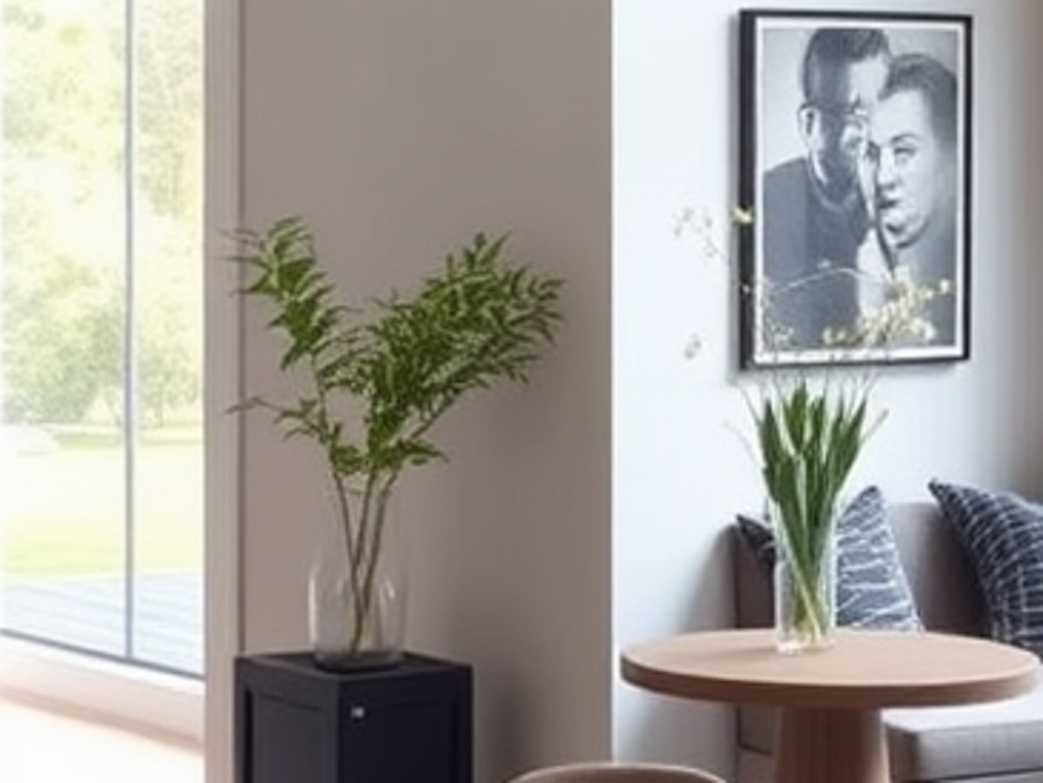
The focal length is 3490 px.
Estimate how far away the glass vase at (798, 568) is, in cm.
589.5
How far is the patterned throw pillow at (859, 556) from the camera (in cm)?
634.0
